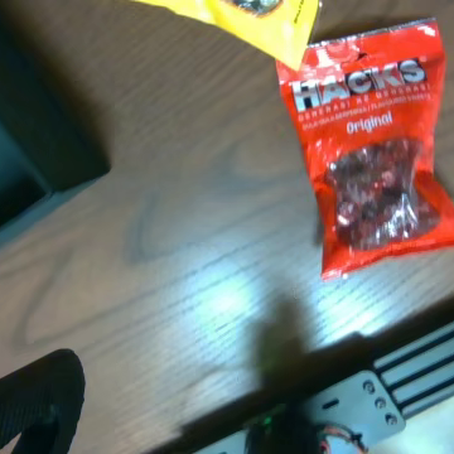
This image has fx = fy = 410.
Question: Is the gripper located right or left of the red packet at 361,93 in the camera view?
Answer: left

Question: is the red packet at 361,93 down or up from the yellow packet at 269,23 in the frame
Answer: down

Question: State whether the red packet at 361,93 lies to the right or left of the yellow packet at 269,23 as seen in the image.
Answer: right

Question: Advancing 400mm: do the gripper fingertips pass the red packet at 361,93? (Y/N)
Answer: Y

